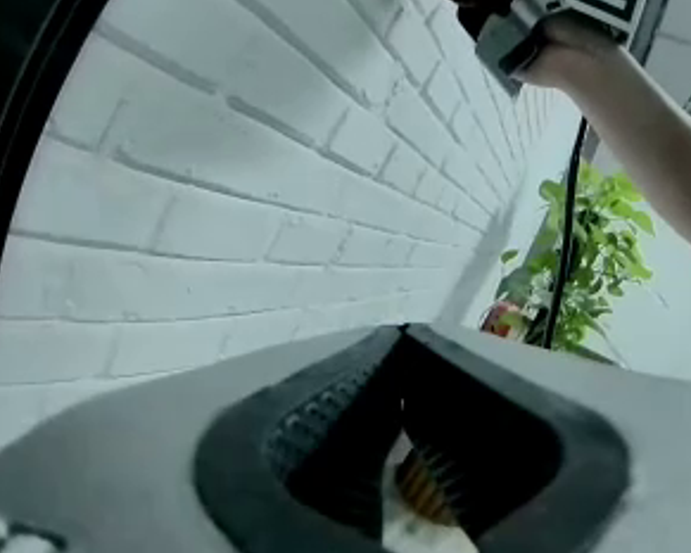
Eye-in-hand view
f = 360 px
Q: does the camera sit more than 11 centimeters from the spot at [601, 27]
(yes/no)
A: Yes.
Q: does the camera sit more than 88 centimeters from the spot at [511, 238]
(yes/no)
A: Yes.
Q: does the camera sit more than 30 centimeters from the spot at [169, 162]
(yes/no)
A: No.
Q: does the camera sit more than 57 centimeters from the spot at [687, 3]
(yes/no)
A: Yes.
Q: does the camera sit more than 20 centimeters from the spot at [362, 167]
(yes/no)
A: Yes.
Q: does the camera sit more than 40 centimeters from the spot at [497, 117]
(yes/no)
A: Yes.
